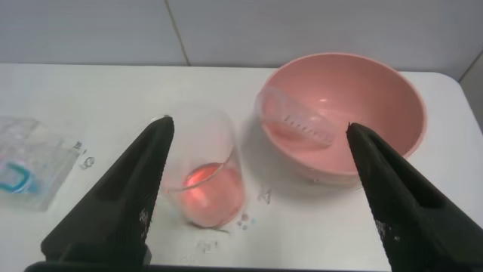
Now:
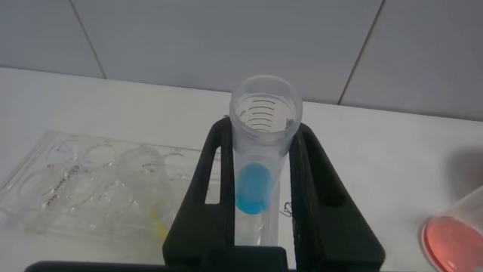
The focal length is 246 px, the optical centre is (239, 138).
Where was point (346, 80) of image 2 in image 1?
[176, 40]
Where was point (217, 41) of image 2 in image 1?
[52, 18]
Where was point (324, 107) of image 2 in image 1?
[172, 69]
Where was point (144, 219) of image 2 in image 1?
out of view
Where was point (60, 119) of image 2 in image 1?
out of view
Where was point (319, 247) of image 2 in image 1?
on the gripper
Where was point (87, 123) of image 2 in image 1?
out of view
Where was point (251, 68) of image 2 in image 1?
[95, 40]
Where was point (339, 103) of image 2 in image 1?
[187, 64]
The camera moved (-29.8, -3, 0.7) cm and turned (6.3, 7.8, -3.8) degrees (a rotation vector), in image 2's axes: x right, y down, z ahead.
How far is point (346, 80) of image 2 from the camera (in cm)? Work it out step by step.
Match in image 1: (176, 40)
Lens distortion: small
With the camera's turn undone = (176, 40) rotated by (-6.3, -7.8, 3.8) degrees = (148, 62)
Parallax in x = 148 − 346 = -198 px
Pixels from centre = 148 − 239 = -91 px
Depth = (focal length × move right − pixels from centre × move ahead) / parallax = (246 × (-29.8) − (-91) × 0.7) / (-198) = (-7330.8 − (-63.7)) / (-198) = -7267.1 / (-198) = 36.7 cm
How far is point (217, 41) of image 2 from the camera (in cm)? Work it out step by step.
Match in image 1: (52, 18)
Lens distortion: small
With the camera's turn undone = (52, 18) rotated by (-6.3, -7.8, 3.8) degrees = (13, 24)
Parallax in x = 13 − 217 = -204 px
Pixels from centre = 13 − 239 = -226 px
Depth = (focal length × move right − pixels from centre × move ahead) / parallax = (246 × (-29.8) − (-226) × 0.7) / (-204) = (-7330.8 − (-158.2)) / (-204) = -7172.6 / (-204) = 35.2 cm
